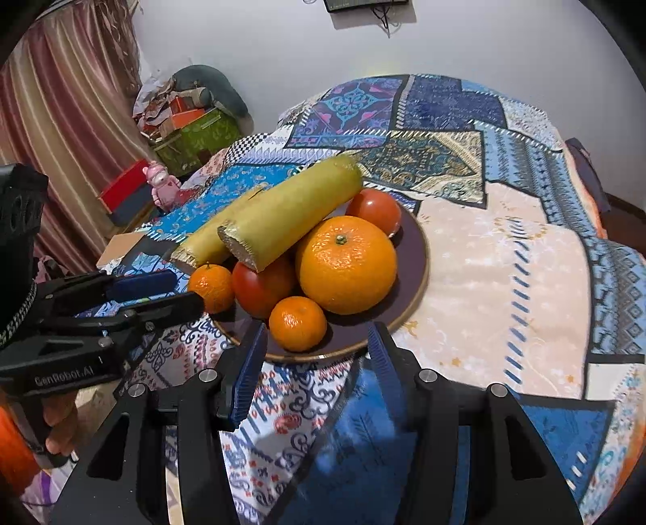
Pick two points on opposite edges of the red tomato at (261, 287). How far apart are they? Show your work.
Real size ≈ 4.2 cm
Endpoints: (234, 292), (295, 283)
Size in the image = √((295 - 234)² + (292 - 283)²) = 62 px
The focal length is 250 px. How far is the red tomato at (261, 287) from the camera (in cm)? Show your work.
Distance from the camera = focal length · real size / size in the image = 250 · 4.2 / 62 = 16.9 cm
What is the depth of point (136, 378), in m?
0.16
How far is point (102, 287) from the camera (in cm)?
12.8
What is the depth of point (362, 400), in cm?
13.5
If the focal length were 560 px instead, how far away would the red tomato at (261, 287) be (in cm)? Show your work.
Distance from the camera = focal length · real size / size in the image = 560 · 4.2 / 62 = 37.9 cm
